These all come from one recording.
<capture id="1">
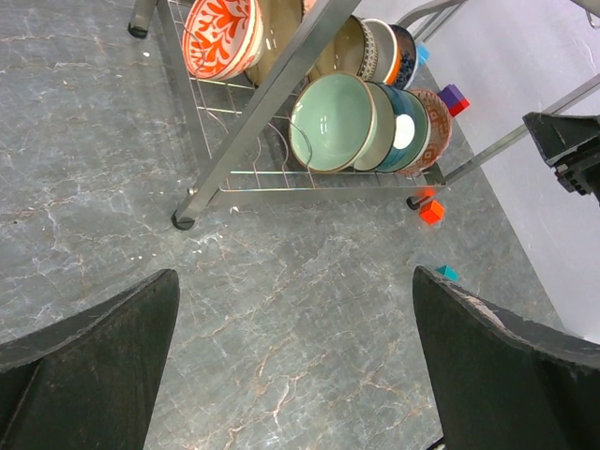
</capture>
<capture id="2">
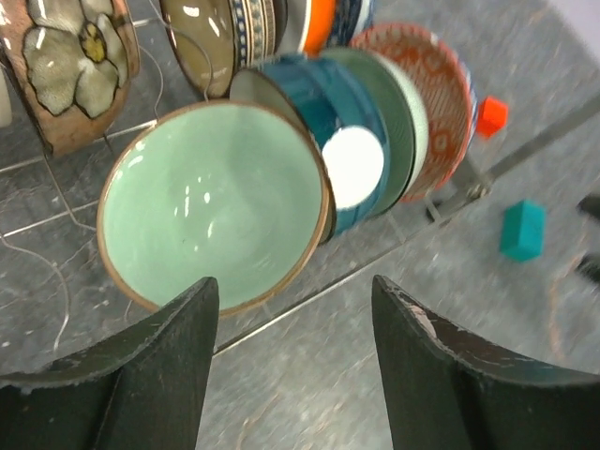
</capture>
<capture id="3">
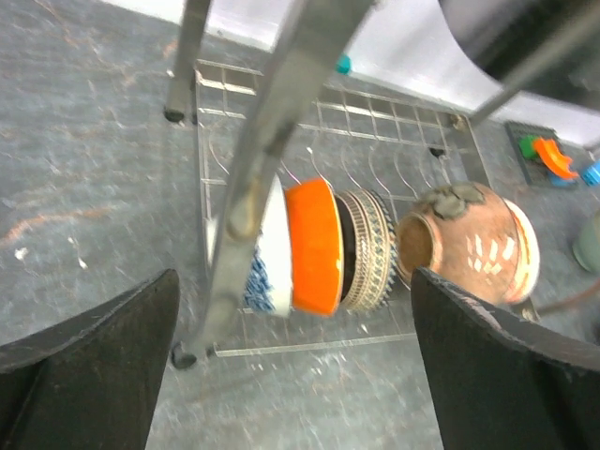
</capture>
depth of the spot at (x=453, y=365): 10.8 cm
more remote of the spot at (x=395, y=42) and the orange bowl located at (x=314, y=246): the spot at (x=395, y=42)
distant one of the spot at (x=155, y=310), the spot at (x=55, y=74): the spot at (x=55, y=74)
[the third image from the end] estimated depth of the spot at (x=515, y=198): 81.4 cm
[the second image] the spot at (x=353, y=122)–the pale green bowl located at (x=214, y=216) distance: 10.2 cm
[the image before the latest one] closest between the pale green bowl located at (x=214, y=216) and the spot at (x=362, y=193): the spot at (x=362, y=193)
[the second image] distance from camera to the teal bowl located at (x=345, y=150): 19.6 cm
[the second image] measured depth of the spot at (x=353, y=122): 19.9 cm
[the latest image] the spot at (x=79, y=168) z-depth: 38.6 cm
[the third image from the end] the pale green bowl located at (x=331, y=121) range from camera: 50.1 cm
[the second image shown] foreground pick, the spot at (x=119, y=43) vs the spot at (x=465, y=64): the spot at (x=119, y=43)
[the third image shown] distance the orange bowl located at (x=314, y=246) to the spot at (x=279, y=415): 18.0 cm
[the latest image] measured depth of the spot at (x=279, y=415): 36.8 cm
